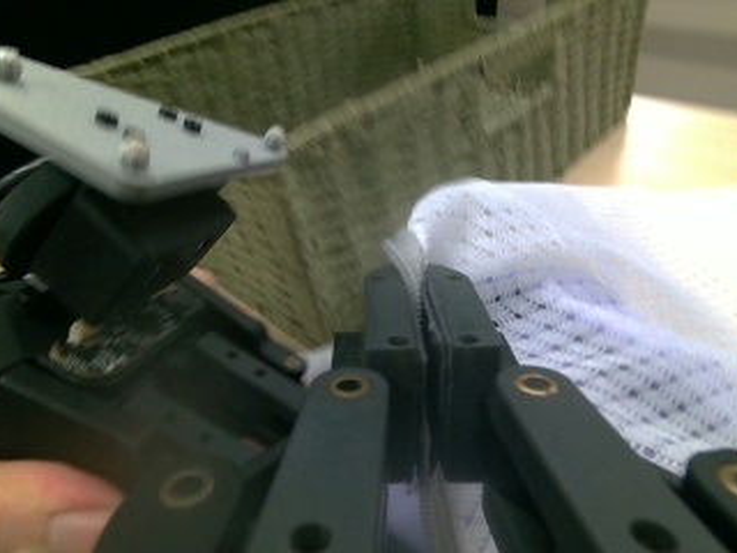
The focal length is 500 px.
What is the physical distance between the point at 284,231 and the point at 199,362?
0.285 feet

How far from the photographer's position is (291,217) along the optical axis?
214mm

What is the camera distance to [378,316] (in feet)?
0.285

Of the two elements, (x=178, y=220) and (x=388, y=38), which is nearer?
(x=178, y=220)

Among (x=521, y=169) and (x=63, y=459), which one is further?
(x=521, y=169)

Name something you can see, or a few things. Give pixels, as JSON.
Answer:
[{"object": "white mesh bag", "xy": [622, 302]}]

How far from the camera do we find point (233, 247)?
0.911ft

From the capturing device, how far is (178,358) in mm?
140

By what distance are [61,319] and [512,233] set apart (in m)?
0.137

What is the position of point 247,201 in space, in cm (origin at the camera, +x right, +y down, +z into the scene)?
(-5.5, -3.4, 22.8)

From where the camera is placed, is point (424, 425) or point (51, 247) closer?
point (424, 425)

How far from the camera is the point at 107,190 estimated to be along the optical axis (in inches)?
3.56

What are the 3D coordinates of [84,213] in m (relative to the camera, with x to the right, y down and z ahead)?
(-0.058, -0.013, 0.102)

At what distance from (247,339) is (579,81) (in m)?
0.315

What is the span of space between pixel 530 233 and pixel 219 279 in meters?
0.218

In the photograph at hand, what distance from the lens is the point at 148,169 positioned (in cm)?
9.5

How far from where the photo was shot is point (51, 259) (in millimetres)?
107

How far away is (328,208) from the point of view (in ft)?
0.745
